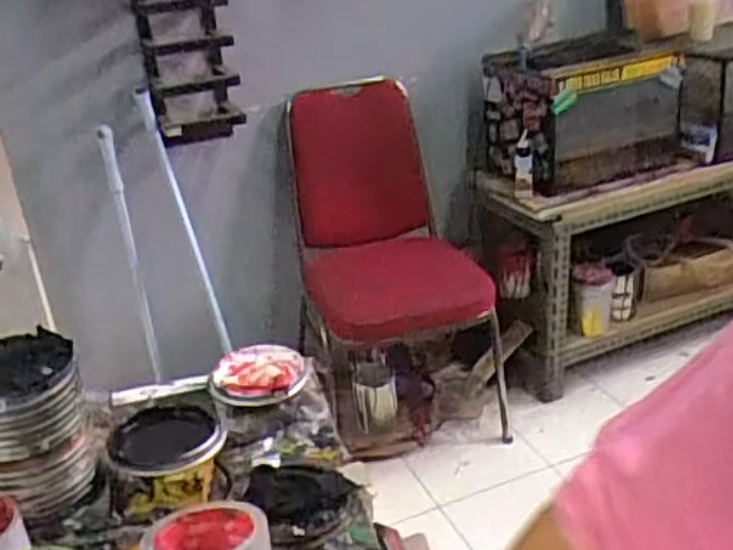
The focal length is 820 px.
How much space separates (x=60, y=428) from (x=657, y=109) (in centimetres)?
189.1

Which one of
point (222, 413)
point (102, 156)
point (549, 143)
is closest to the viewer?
point (222, 413)

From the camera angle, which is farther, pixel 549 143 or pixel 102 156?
pixel 549 143

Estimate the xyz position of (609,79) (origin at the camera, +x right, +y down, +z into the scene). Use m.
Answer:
(0.632, -0.509, 2.133)

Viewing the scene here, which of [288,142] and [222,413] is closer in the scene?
[222,413]

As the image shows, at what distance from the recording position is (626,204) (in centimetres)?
217.8

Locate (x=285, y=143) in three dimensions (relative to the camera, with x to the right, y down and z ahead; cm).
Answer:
(-21.7, -35.1, 218.9)

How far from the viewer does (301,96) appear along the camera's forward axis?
80.26 inches

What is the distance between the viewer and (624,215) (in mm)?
2210

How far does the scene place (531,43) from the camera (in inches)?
92.96

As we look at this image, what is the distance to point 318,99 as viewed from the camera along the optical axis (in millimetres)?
2068

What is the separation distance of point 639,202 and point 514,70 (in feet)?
1.613

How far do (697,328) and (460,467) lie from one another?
3.063 feet

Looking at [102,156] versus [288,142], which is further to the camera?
[288,142]

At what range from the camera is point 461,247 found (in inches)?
83.27

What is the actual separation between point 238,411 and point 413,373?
54.56 inches

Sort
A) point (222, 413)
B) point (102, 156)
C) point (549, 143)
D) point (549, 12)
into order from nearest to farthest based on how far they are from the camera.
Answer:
point (222, 413), point (102, 156), point (549, 143), point (549, 12)

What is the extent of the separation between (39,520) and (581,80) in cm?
175.7

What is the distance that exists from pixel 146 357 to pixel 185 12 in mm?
1061

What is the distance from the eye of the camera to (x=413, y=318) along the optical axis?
211.3cm

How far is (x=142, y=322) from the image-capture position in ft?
7.405

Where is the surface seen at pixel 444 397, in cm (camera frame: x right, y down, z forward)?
(21.3, 33.4, 222.7)

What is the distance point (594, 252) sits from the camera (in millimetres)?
2192
